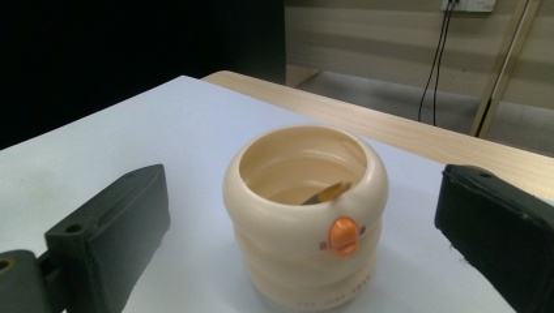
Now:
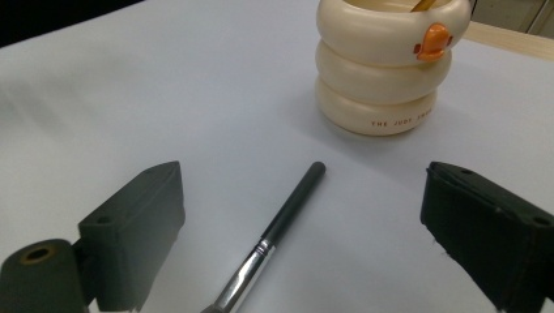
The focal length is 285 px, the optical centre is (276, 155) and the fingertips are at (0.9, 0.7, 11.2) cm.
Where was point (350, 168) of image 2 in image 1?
out of view
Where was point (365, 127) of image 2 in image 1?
[292, 305]
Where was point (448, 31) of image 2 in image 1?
[357, 225]
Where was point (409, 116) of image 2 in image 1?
[341, 293]
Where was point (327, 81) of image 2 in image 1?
[249, 260]
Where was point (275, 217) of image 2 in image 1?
out of view
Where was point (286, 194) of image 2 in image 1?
out of view
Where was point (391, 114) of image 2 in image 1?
[318, 294]
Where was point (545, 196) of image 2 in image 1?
out of view
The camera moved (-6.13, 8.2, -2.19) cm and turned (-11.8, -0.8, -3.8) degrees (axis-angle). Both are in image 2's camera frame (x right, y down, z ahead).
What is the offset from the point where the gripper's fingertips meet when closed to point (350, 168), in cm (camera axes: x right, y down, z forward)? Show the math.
In image 1: out of view, so can't triangulate
Depth by eye ≈ 21.7 cm
Right of the camera = (x - centre x) × depth / focal length = (350 - 276) × 21.7 / 285 = 5.6 cm
Down from the camera = (y - centre y) × depth / focal length = (168 - 155) × 21.7 / 285 = 1.0 cm
Offset = (right, down, depth) - fingertips = (5.6, 1.0, 21.7) - (0.9, 0.7, 11.2) = (4.7, 0.3, 10.5) cm
Between the fingers? no
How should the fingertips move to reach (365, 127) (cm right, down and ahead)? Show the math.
In image 1: (292, 305)
Lens distortion: small
Corrected for the turn = (292, 305) rotated by (11.8, 0.8, 3.8) degrees = (287, 237)
Parallax in y = 237 - 127 = 110 px
Pixels from centre = 237 - 155 = 82 px
Depth = (focal length × move down - pixels from centre × move ahead) / parallax = (285 × 8.2 - 82 × (-2.19)) / 110 = (2337 - (-179.58)) / 110 = 2516.58 / 110 = 22.9 cm
Right of the camera = (x - centre x) × depth / focal length = (365 - 276) × 22.9 / 285 = 7.2 cm
Down from the camera = (y - centre y) × depth / focal length = (127 - 155) × 22.9 / 285 = -2.2 cm
Offset = (right, down, depth) - fingertips = (7.2, -2.2, 22.9) - (0.9, 0.7, 11.2) = (6.3, -2.9, 11.7) cm
Between the fingers? no
